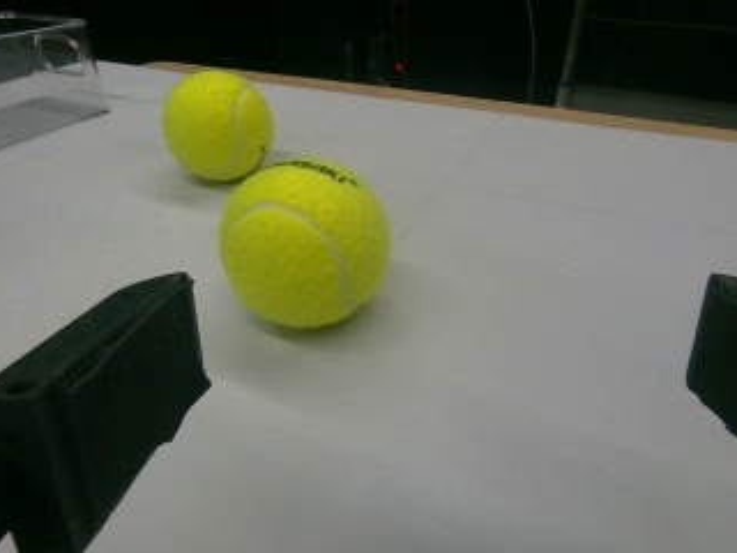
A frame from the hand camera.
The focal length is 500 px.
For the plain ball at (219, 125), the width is 61 millimeters.
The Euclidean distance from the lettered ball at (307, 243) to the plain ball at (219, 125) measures 154 millimeters.
